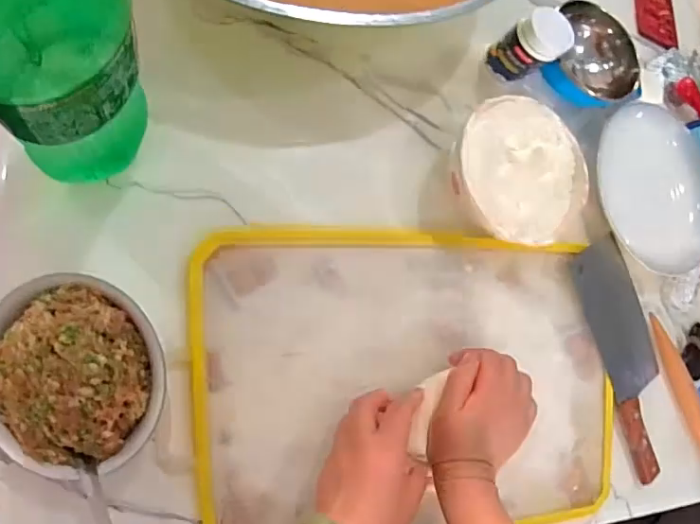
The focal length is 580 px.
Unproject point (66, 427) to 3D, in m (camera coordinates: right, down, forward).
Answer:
(-0.197, 0.108, 0.357)

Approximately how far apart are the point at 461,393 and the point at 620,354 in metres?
0.246

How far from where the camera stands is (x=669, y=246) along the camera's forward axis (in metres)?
0.622

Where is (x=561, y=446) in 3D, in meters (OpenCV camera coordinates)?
(0.222, 0.187, 0.558)

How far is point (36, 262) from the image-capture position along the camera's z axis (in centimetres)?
45.4

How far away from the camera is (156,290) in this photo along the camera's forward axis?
1.535 feet

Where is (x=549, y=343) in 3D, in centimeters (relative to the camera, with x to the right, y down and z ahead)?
(20.3, 7.8, 56.5)

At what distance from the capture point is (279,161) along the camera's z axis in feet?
1.678

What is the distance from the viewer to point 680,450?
61.3cm

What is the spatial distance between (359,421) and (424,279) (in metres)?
0.156

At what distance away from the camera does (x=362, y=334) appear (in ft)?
1.700

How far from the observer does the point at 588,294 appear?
57.8cm

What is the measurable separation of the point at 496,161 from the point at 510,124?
4.2 centimetres

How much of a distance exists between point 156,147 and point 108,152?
0.085m

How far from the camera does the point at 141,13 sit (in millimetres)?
486

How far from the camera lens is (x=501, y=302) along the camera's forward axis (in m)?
0.557

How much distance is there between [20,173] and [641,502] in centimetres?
76.8
